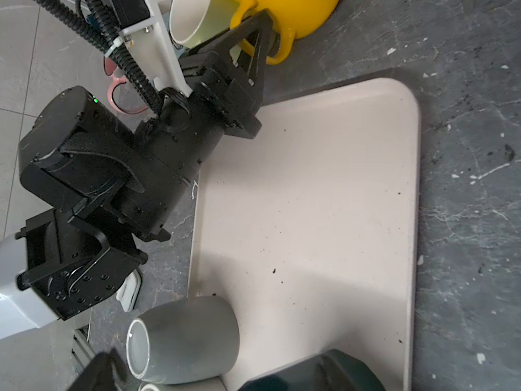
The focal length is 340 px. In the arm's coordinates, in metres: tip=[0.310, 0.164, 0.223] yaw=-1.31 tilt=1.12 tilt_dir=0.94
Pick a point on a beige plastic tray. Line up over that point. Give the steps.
Beige plastic tray: pixel (307, 195)
Where the gripper would land: (468, 323)
Offset right in the picture ~ -0.110 m
Offset up in the picture ~ 0.101 m
Picture right, in the arm's axes = (cos(yaw), sin(yaw)) = (cos(-1.31), sin(-1.31)) = (0.258, -0.966)
Picture up, in the arm's axes = (-sin(yaw), cos(yaw)) = (0.966, 0.258)
Move = offset right * picture right + offset up * picture up = -0.110 * (0.258, -0.966) + 0.101 * (0.966, 0.258) = (0.069, 0.132) m
New position = tip + move = (0.310, 0.164) + (0.069, 0.132) = (0.379, 0.296) m
Distance to move = sqrt(0.069**2 + 0.132**2) = 0.149 m
Already lined up (within 0.02 m)? 0.149 >= 0.02, so no
